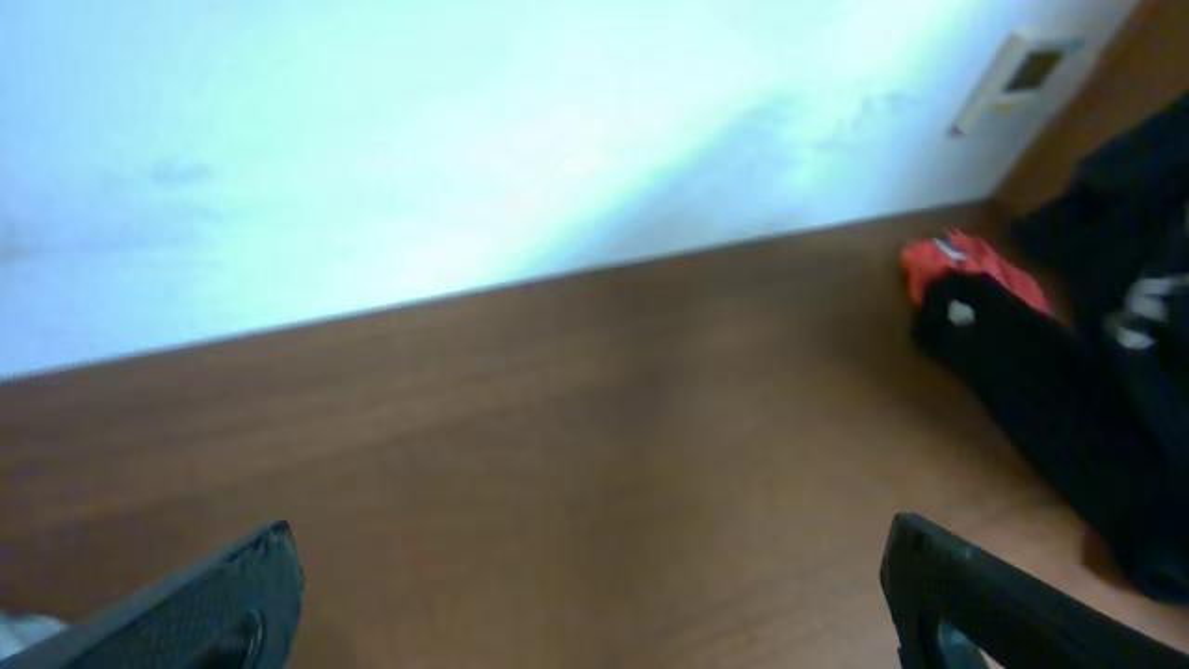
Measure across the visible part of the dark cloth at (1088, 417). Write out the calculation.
True span ≈ 10.6 cm
Endpoints: (1035, 465), (1119, 389)
Apparent span = sqrt((1119 - 1035)^2 + (465 - 389)^2) = 113 px
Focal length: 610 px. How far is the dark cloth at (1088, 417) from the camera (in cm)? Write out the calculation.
Distance from the camera = focal length * true span / apparent span = 610 * 10.6 / 113 = 57.2 cm
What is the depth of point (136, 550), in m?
0.41
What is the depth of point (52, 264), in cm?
43.6
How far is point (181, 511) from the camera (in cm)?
43.6
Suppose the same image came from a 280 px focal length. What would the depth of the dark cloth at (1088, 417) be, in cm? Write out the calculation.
Distance from the camera = focal length * true span / apparent span = 280 * 10.6 / 113 = 26.3 cm
